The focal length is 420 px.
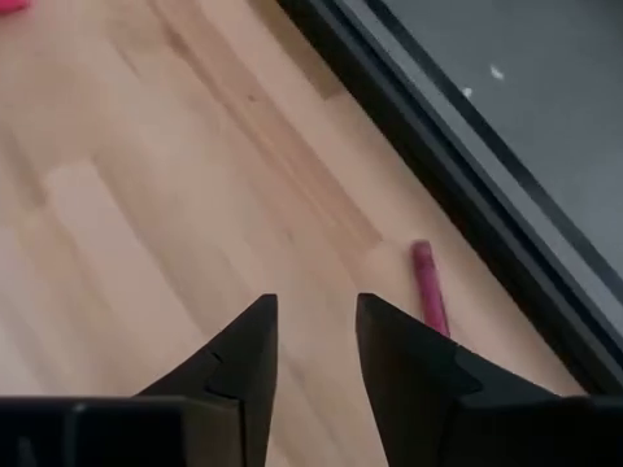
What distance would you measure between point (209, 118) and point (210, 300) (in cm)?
8.8

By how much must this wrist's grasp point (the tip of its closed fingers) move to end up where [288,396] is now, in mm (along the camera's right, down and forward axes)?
(-12, 45, 56)

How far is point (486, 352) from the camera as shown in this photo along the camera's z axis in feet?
0.641

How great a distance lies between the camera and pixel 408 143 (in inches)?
8.52

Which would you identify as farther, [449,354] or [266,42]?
[266,42]

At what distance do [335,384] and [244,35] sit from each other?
0.181 meters

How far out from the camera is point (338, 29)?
0.218m

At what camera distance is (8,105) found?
17.6 centimetres

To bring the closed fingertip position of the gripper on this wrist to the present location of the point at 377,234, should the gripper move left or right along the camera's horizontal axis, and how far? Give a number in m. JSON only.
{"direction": "right", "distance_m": 0.028}

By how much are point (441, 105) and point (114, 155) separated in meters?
0.162

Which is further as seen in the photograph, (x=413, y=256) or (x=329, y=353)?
(x=413, y=256)

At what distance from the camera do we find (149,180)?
0.181 metres

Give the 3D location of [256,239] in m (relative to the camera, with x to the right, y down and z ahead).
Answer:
(-0.025, 0.003, 0.185)

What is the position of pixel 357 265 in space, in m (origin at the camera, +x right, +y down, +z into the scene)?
(0.021, 0.015, 0.194)

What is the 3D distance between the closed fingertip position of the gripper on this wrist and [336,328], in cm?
7.4

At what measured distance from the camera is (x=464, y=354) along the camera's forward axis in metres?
0.074

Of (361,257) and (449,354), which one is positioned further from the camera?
(361,257)

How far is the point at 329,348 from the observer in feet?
0.579

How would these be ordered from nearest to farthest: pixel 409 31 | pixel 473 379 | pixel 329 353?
pixel 473 379, pixel 329 353, pixel 409 31

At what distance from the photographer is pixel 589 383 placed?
200 mm

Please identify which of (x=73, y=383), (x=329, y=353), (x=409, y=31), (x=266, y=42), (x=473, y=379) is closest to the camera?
(x=473, y=379)

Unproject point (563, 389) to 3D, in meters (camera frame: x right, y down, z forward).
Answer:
(0.115, 0.072, 0.199)

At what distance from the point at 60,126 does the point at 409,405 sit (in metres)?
0.183

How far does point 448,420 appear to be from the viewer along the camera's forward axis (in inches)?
2.44

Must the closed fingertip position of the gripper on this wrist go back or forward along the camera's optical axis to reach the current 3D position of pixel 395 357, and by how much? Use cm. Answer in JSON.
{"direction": "back", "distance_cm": 2.9}

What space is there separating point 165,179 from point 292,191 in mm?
58
